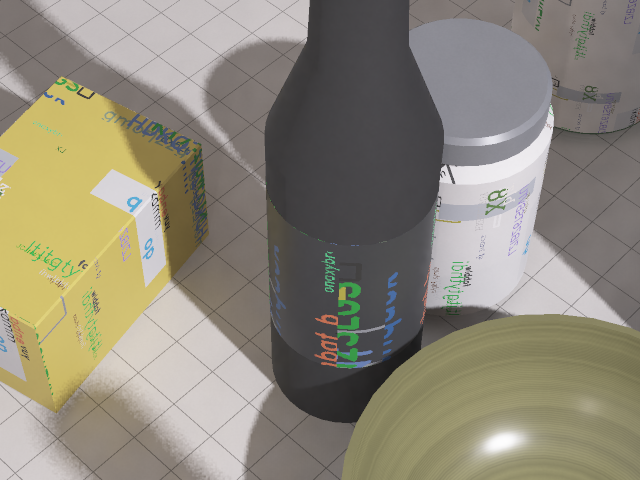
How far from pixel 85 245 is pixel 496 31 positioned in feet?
0.578

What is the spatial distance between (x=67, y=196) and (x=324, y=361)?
0.120 meters

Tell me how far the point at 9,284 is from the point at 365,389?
0.140 metres

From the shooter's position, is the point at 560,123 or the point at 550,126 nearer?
the point at 550,126

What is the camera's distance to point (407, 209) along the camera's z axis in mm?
482

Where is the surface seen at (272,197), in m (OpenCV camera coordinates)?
(-0.016, -0.014, 0.496)

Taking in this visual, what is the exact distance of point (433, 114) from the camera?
477 millimetres

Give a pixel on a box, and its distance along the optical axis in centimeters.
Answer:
(87, 233), 55.9 centimeters

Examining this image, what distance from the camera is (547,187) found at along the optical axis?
0.654 metres

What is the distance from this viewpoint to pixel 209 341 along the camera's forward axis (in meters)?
0.602

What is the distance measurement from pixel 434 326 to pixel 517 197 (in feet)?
0.261

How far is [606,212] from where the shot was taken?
0.646 m

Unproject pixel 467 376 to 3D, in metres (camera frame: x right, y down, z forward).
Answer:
(0.056, 0.052, 0.553)

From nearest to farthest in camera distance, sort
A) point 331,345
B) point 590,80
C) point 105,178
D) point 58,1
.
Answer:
point 331,345 < point 105,178 < point 590,80 < point 58,1

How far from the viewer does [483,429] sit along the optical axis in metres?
0.560

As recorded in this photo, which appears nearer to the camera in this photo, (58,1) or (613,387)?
(613,387)

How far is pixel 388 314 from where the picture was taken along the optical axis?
525mm

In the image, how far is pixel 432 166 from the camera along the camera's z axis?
0.478 meters
